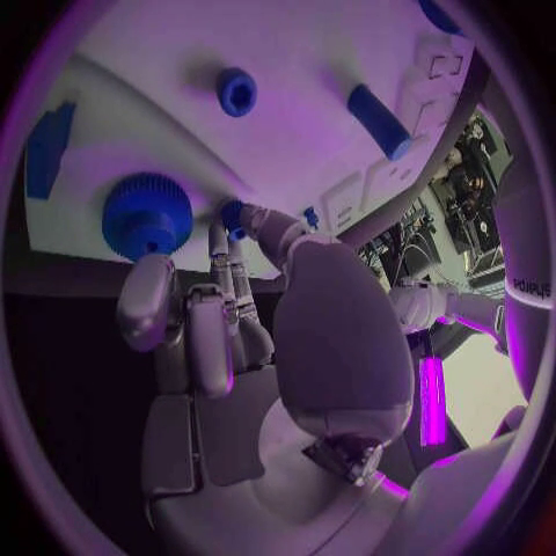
depth of point column 276, row 163 = 9.2 cm.
depth order point column 372, row 148 vs point column 383, row 260 - farther = Point column 383, row 260.
nearest pick (point column 260, row 174, point column 150, row 232) = Point column 150, row 232.
point column 139, row 202 z-depth = 6.0 cm.
lens-to-point column 292, row 160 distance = 9.5 cm.
estimated 3D distance, point column 150, row 232 to point column 276, row 163 = 8.4 cm.
